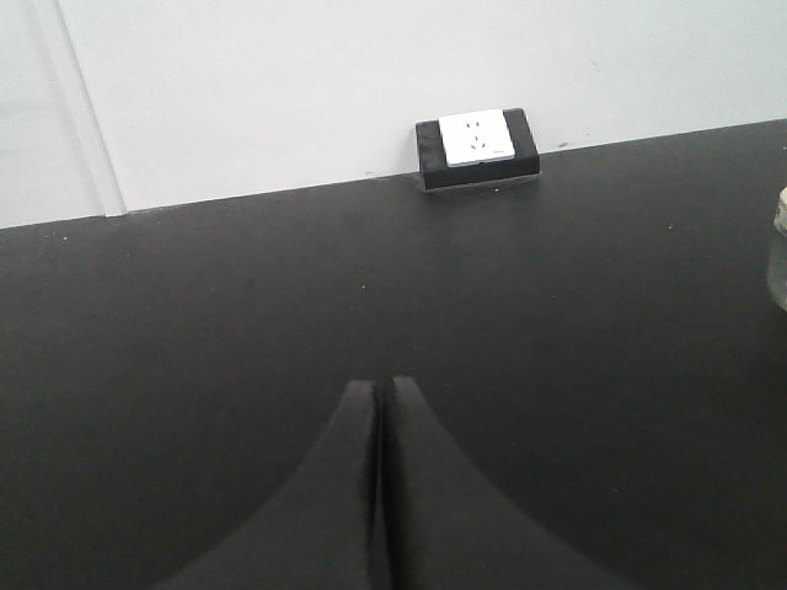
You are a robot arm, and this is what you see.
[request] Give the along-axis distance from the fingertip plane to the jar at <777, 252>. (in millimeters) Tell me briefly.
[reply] Looking down the gripper's axis, the fingertips are behind the jar at <777, 252> by 279 mm.
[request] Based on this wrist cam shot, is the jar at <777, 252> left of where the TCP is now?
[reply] no
